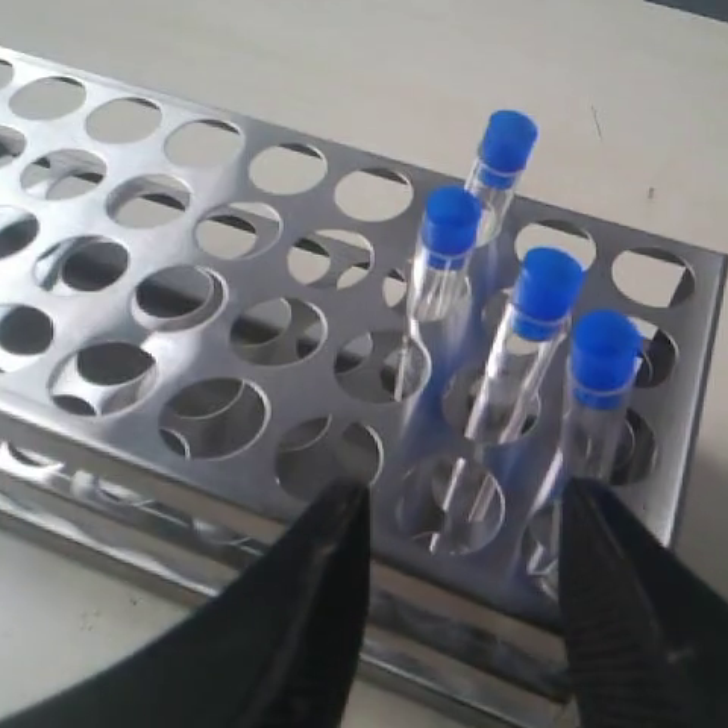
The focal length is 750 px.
<question>Does the rack at column 169, row 258 sit on the left-hand side of the gripper in this picture? Return a boolean.</question>
<answer>true</answer>
<question>To point my fingers straight at the rack at column 169, row 258, up or down in my image?</question>
<answer>up</answer>
<question>What forward advance puts the fingertips level with the rack at column 169, row 258? Roughly is fine.</question>
<answer>7 centimetres</answer>
